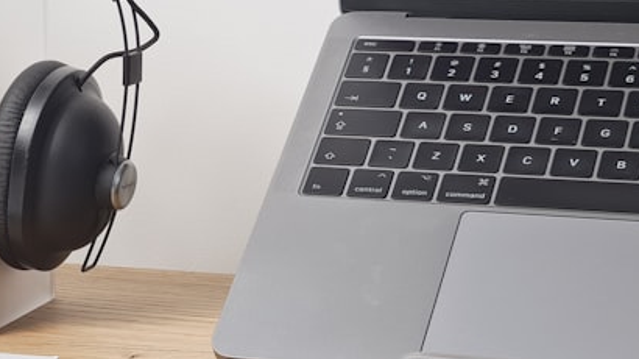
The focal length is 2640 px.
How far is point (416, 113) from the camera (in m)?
1.013
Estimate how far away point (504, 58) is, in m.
1.022
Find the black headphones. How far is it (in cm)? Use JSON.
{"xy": [30, 120], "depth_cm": 99.9}
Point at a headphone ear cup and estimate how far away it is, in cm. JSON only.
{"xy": [49, 167], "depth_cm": 100.3}
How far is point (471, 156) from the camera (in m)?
0.992
